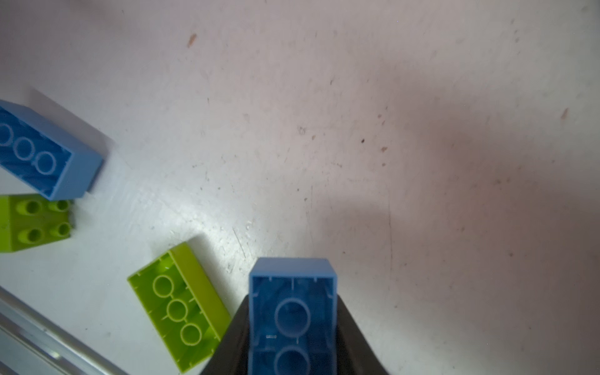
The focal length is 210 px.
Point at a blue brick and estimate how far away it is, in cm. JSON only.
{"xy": [292, 284], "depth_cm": 7.5}
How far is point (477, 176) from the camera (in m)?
0.136
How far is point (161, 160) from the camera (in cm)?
14.6
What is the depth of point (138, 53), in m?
0.146
